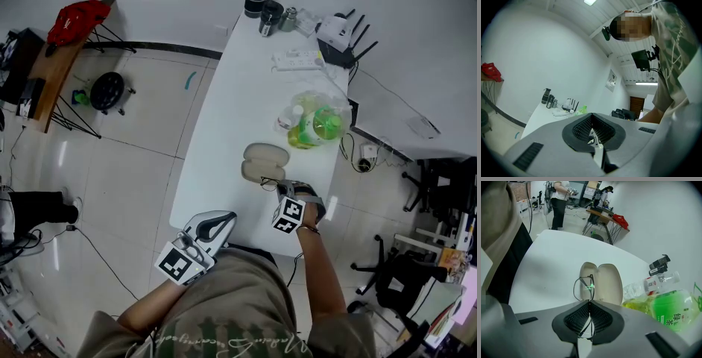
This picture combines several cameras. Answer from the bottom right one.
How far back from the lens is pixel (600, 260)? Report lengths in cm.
Roughly 29.0 cm.
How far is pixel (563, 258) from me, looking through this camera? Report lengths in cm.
It's roughly 22.8 cm from the lens.
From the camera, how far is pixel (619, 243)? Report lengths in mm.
About 1457 mm.
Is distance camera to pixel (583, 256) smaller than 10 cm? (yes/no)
No.
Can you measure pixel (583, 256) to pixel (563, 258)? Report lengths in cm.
It comes to 8.5 cm.
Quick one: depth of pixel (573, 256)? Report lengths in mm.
Maybe 247 mm.
